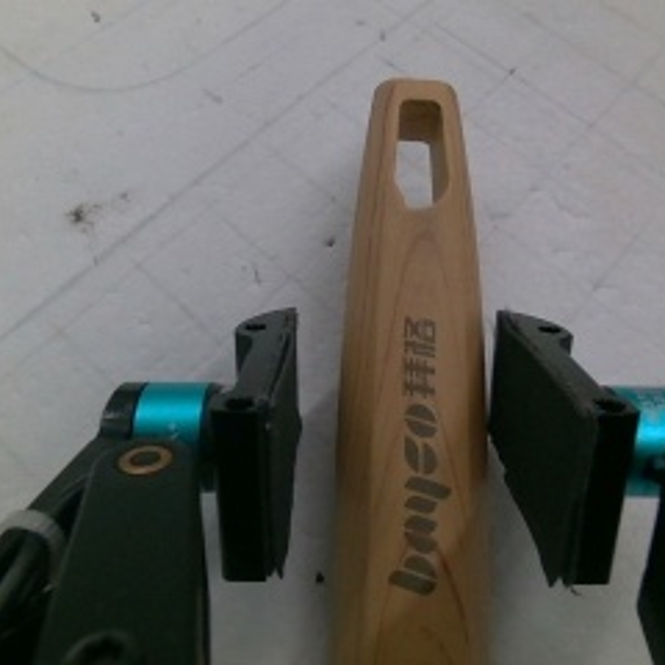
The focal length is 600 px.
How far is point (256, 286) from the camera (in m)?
0.122
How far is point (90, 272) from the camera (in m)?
0.121
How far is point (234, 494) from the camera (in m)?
0.071
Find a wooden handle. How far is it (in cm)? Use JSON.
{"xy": [414, 547], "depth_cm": 8.4}
